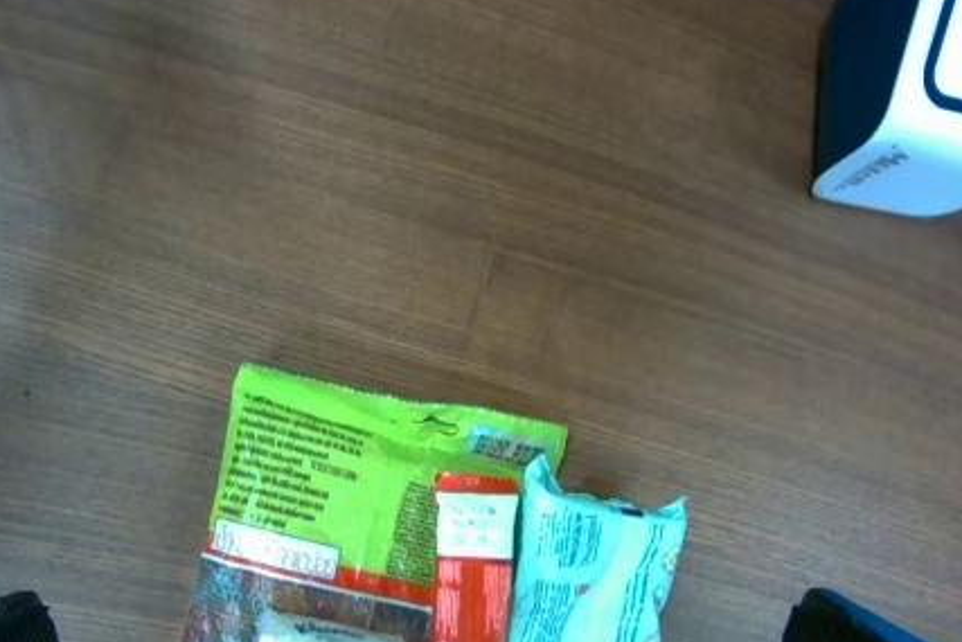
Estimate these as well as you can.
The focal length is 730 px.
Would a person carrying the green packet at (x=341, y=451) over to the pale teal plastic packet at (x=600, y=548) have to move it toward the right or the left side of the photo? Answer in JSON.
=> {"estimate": "right"}
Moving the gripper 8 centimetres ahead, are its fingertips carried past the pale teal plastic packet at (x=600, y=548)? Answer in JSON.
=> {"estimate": false}
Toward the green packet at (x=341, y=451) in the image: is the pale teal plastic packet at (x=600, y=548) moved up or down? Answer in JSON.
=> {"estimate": "up"}
